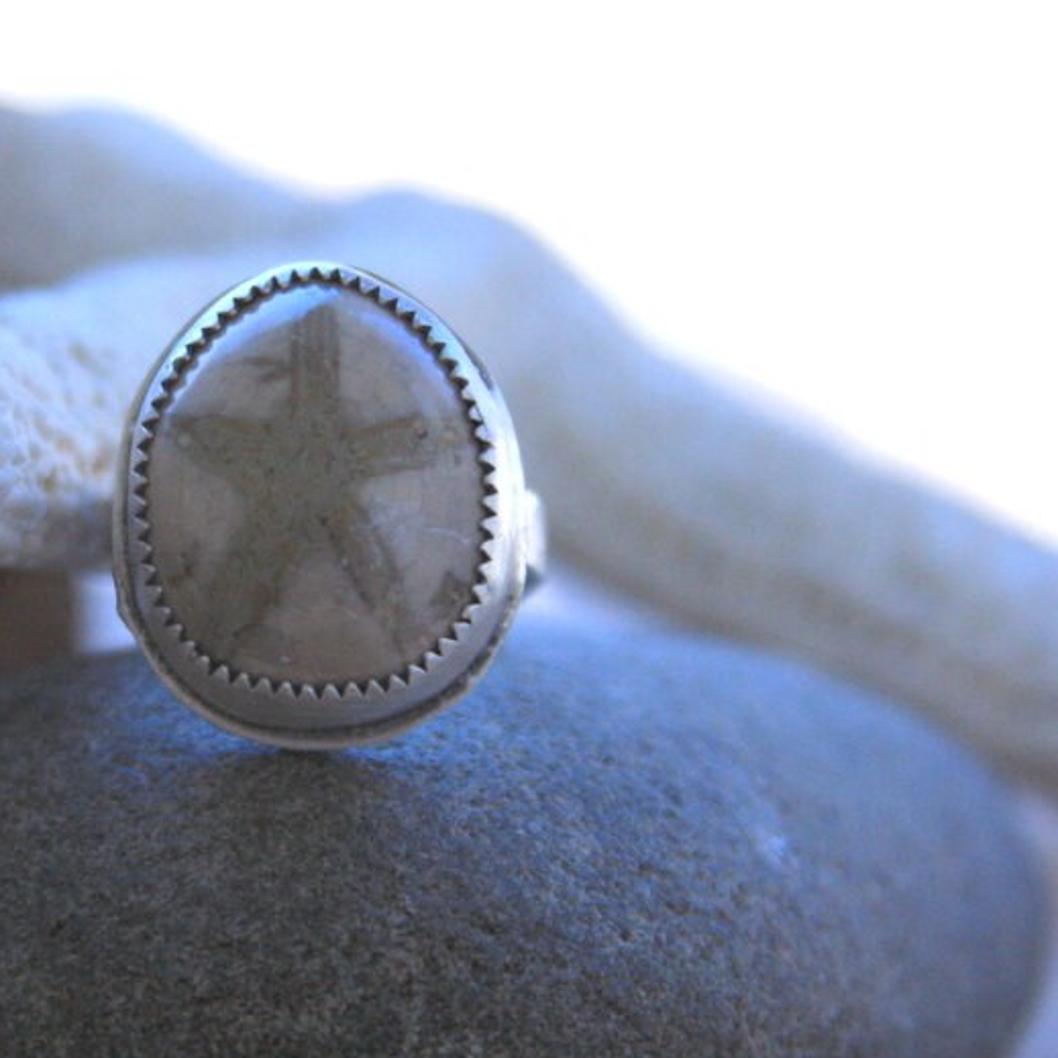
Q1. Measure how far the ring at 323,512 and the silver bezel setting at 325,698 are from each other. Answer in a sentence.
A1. The ring at 323,512 and the silver bezel setting at 325,698 sit about 0.9 cm from each other.

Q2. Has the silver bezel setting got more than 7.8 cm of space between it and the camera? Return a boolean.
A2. True

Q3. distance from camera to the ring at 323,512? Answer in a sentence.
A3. Measured from the camera, the ring at 323,512 is 11.7 cm away.

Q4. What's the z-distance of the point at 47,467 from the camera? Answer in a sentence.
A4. The distance between the camera and the point at 47,467 comes out to 13.1 cm.

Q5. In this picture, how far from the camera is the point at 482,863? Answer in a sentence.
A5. The estimated depth of the point at 482,863 from the camera is 12.3 cm.

